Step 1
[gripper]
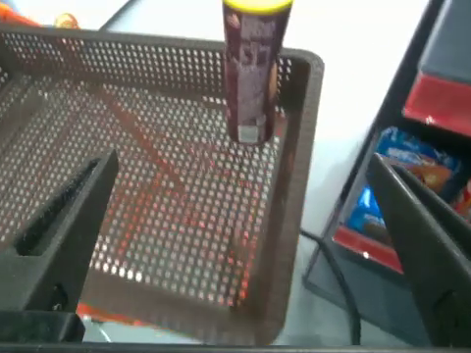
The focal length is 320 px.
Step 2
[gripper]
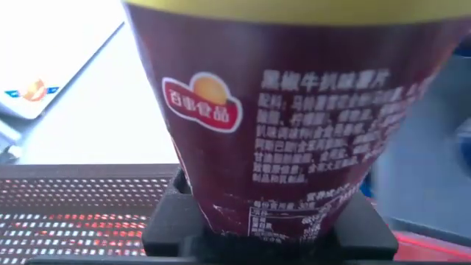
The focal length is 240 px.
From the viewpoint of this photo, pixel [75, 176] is 286 millimeters away.
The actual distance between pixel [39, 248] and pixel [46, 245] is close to 10 millimeters.
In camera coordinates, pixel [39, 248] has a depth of 314 millimeters.
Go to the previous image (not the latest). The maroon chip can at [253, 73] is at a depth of 318 millimeters.
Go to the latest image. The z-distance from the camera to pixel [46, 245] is 314 millimeters.
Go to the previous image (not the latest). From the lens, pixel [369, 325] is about 961 millimeters away.
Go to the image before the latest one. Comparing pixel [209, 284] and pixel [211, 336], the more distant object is pixel [209, 284].
